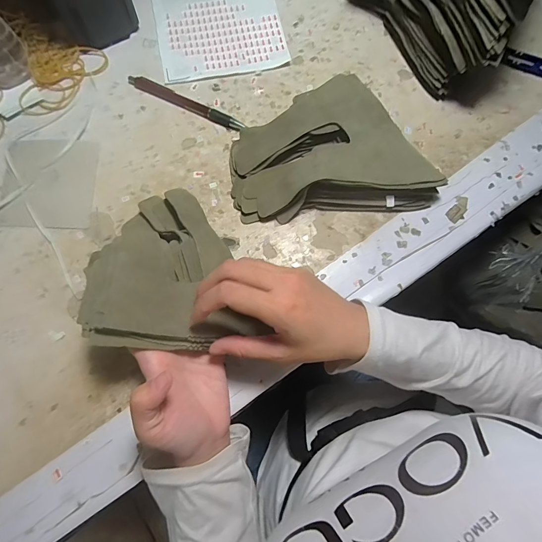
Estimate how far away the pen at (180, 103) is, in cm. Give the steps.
Edges: (128, 77), (243, 128)
Physical size across the view: about 13.7 cm
Size in pixels = sqrt((243 - 128)^2 + (128 - 77)^2) = 126 px
Focal length: about 350 px
Distance from the camera = focal length * physical size / size in pixels = 350 * 13.7 / 126 = 38.1 cm
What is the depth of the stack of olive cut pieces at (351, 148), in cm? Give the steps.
Edges: (230, 194), (441, 172)
Physical size across the view: about 21.7 cm
Size in pixels = sqrt((441 - 230)^2 + (194 - 172)^2) = 212 px
Distance from the camera = focal length * physical size / size in pixels = 350 * 21.7 / 212 = 35.8 cm
